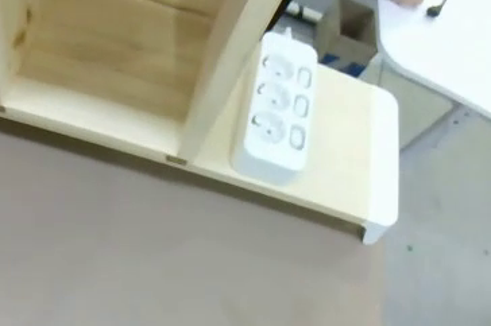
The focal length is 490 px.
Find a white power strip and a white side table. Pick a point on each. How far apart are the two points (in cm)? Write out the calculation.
White power strip: at (281, 112), depth ~ 50.1 cm
White side table: at (488, 37), depth ~ 86.8 cm
Difference in the image plane ~ 59.2 cm
Depth difference = 86.8 - 50.1 = 36.7 cm
Straight-line distance = sqrt(difference in the image plane**2 + depth difference**2) = sqrt(59.2**2 + 36.7**2) = 69.7 cm
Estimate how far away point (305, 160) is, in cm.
48.7
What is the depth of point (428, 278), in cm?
170.7
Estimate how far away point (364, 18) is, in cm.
175.1
